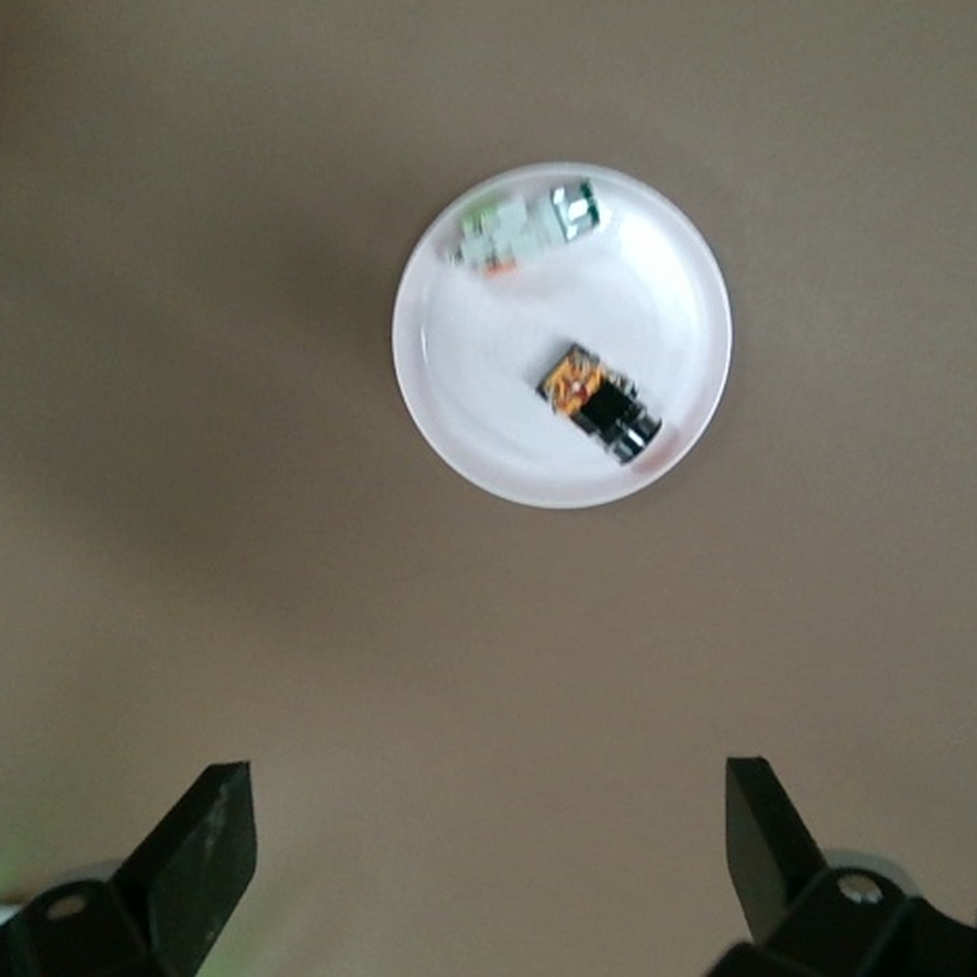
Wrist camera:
[request] Looking at this photo, what's the depth of the small white-and-green component? Tell me briefly.
[reply] Depth: 15.8 in.
[request] Does the pink plate surpass 5.4 in in width?
[reply] yes
[request] Estimate how far from the lens the pink plate is. Tell me briefly.
[reply] The depth is 18.2 in.
[request] How far does the camera sit from the orange switch? Tell me briefly.
[reply] Roughly 17.1 in.
